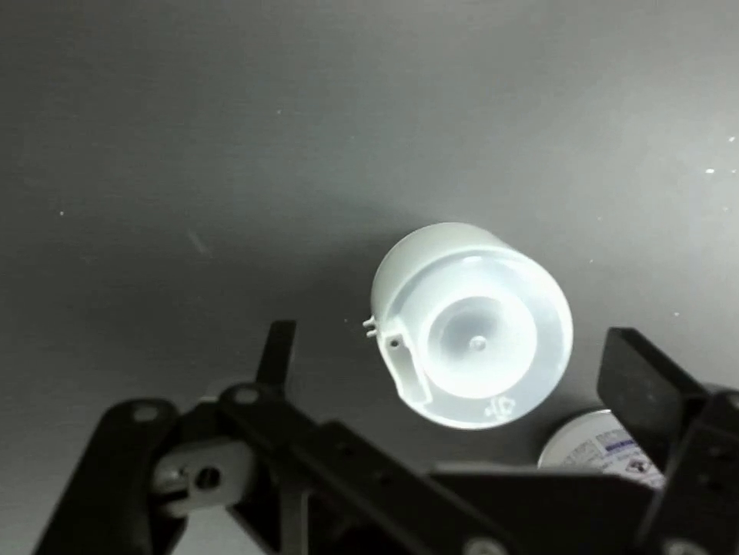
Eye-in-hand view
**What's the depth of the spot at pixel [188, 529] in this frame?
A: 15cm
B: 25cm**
B

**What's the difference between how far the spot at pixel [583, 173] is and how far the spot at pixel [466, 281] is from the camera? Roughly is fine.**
5cm

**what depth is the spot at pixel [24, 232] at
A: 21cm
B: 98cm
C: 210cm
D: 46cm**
A

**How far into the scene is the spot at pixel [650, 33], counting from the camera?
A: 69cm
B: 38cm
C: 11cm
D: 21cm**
D

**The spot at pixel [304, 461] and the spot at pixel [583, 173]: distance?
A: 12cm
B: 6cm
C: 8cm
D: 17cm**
D

